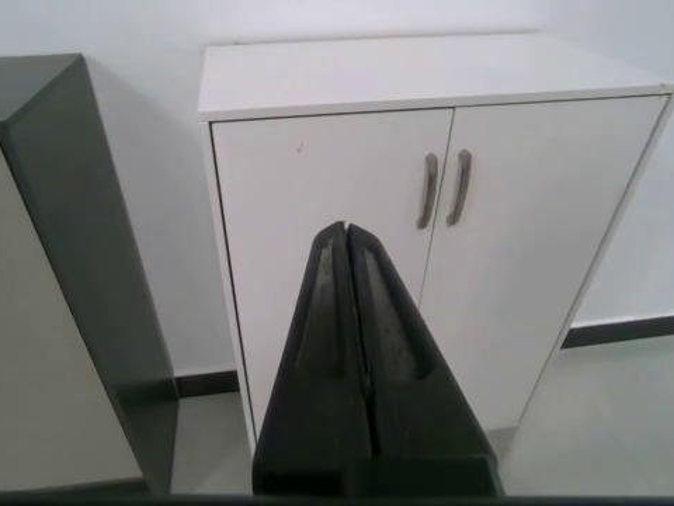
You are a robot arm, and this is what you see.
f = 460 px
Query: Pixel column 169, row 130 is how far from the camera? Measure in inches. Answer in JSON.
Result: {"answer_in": 28.1}
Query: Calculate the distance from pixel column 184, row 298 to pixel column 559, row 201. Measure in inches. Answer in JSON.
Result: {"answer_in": 26.7}
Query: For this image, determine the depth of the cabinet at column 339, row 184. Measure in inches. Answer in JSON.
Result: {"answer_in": 19.8}
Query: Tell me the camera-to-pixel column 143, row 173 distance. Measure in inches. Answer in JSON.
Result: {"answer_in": 29.2}
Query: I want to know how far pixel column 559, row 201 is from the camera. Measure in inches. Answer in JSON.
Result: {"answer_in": 23.0}
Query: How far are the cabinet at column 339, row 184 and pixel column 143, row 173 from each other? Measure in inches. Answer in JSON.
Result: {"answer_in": 15.9}
